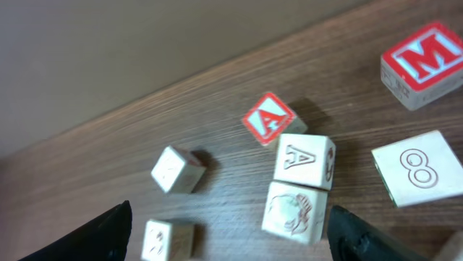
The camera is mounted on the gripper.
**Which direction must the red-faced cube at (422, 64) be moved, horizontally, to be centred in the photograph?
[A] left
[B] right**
A

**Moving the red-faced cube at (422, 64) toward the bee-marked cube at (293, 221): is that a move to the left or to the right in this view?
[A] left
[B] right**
A

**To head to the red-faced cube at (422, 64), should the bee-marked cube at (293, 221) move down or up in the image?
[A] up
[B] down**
A

